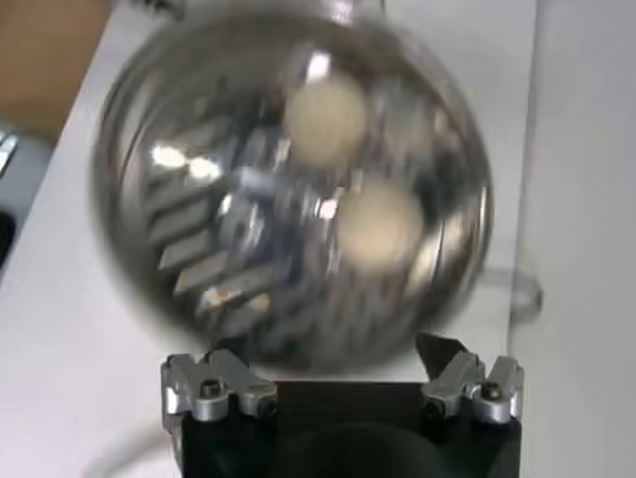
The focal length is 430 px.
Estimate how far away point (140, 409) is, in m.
0.443
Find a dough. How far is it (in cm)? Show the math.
Location: (379, 220)
Endpoints: (379, 179), (379, 273)
Size in pixels = 273 - 179 = 94 px
Real size ≈ 7.8 cm
Distance = focal length · real size / size in pixels = 430 · 7.8 / 94 = 35.7 cm
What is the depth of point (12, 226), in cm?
94.3
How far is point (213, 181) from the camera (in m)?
0.362
